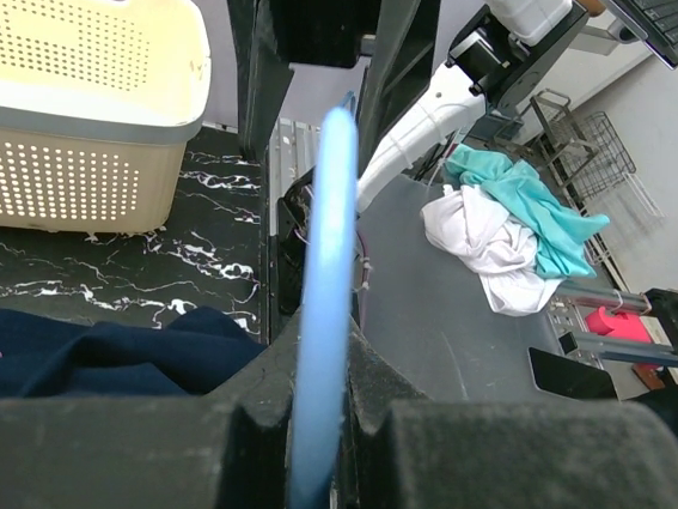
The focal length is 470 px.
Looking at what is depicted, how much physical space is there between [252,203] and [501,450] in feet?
2.270

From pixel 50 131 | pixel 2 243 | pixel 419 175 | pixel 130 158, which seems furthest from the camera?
pixel 419 175

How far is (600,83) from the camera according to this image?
2.504 metres

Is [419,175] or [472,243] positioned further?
[419,175]

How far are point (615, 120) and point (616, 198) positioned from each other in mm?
417

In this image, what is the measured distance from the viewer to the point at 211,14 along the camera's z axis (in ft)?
2.206

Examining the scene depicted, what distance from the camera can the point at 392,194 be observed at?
2.786ft

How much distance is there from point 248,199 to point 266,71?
0.492 metres

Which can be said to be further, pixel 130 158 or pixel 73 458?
pixel 130 158

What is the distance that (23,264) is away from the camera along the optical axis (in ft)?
1.675

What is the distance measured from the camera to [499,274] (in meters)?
0.810

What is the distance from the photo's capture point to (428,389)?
63.3 centimetres

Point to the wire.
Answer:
(325,243)

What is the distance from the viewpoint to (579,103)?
2.607 meters

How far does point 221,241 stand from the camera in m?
0.638

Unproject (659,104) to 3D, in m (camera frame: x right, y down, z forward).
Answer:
(1.554, -0.725, 2.277)

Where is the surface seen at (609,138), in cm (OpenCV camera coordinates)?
(144.3, -62.0, 250.9)

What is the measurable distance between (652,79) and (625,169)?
0.442m
